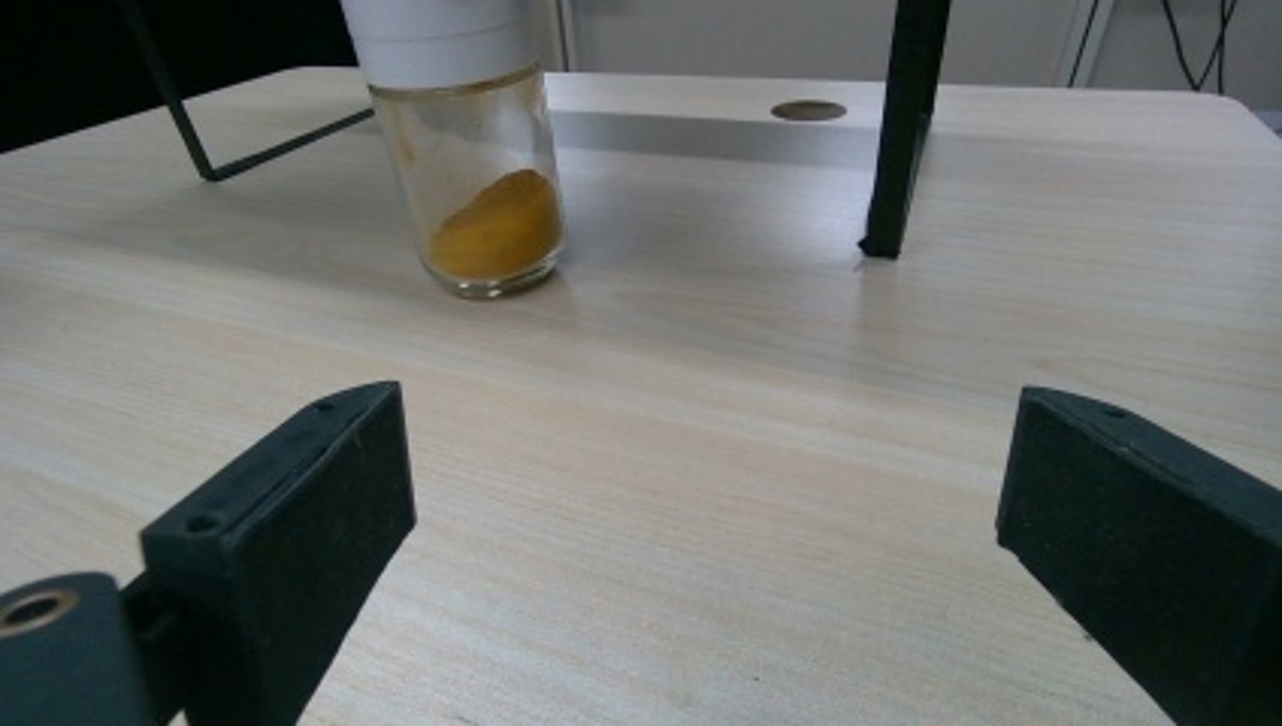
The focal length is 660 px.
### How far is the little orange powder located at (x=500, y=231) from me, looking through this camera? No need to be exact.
~11 in

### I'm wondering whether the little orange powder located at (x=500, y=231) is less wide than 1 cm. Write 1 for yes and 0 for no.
0

